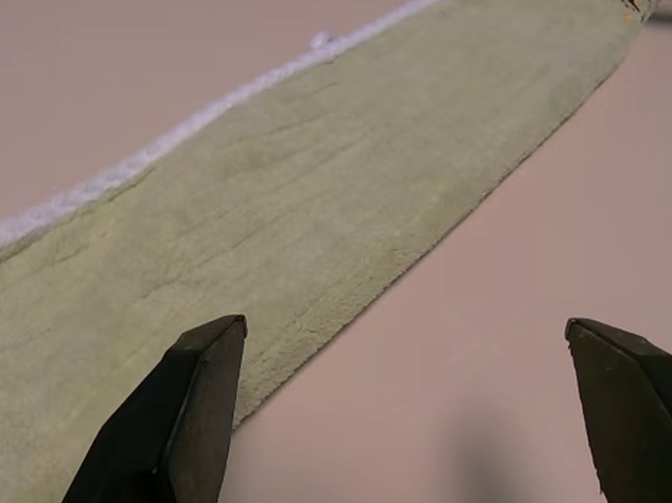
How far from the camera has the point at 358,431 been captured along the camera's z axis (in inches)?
6.69

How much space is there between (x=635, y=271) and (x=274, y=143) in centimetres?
16.0

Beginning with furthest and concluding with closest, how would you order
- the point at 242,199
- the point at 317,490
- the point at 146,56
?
the point at 146,56 → the point at 242,199 → the point at 317,490

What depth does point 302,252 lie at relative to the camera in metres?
0.215

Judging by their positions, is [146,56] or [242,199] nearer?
[242,199]

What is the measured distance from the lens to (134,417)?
0.080m

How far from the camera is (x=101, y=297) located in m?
0.196

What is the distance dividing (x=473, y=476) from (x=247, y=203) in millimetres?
131

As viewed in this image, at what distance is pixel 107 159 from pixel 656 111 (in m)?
0.275

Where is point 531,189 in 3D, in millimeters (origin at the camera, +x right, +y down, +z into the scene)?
(85, -27, 247)

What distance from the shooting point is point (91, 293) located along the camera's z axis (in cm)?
19.8

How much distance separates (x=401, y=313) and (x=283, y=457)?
0.215 ft

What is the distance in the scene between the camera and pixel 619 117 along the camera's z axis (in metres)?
0.290

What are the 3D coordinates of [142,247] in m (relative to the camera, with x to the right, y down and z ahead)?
(-0.071, -0.001, 0.210)

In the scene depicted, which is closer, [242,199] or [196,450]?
[196,450]

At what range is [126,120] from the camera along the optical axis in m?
0.284

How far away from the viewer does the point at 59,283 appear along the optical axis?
0.662 feet

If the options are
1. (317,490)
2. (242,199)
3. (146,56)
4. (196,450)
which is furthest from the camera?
(146,56)

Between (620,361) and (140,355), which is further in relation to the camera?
(140,355)

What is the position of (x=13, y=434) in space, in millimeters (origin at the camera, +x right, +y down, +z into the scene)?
(-92, 52, 160)

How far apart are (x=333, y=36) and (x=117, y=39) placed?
12.8 centimetres

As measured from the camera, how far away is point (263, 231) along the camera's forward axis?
220 millimetres

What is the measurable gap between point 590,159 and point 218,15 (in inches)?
9.65
